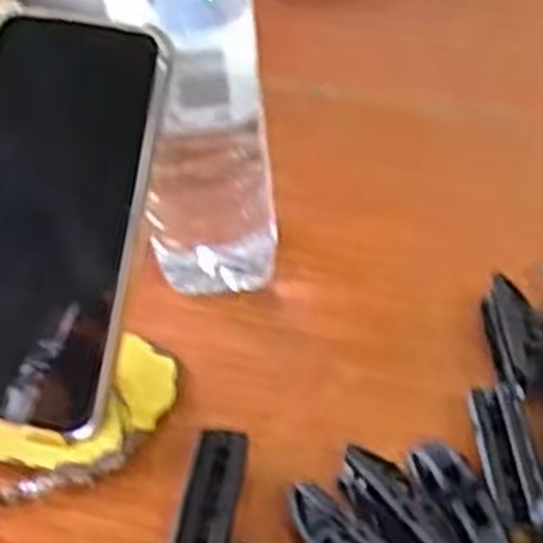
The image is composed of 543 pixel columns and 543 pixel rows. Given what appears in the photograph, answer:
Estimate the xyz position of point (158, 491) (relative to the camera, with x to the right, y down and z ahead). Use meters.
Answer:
(-0.048, 0.094, 0.448)

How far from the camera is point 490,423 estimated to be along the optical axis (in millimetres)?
437

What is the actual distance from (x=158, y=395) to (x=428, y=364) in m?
0.126

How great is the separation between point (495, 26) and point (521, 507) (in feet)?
1.332

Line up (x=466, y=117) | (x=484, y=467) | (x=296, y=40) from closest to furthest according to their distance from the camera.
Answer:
(x=484, y=467), (x=466, y=117), (x=296, y=40)

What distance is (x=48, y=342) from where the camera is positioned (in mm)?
529

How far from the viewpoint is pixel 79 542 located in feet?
1.418

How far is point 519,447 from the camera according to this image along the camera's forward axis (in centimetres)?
42.6

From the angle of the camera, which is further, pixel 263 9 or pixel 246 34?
pixel 263 9

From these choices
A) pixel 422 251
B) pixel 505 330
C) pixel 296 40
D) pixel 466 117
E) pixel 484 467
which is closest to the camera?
pixel 484 467

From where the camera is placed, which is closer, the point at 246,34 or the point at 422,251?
the point at 246,34

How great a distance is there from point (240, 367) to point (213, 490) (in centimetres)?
8.1

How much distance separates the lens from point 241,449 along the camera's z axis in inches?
17.36

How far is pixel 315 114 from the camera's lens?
25.21 inches

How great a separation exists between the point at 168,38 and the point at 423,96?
26.6 cm

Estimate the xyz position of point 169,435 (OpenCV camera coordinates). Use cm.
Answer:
(-4.5, 7.3, 46.7)

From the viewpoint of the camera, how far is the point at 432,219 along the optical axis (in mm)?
568

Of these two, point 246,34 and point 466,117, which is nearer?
point 246,34

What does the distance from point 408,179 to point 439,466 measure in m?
0.218

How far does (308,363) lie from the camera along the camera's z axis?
1.616ft

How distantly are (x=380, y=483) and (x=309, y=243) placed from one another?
172 millimetres

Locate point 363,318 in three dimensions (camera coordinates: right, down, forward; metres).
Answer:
(0.045, 0.023, 0.512)

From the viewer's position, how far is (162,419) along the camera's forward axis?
1.549 feet
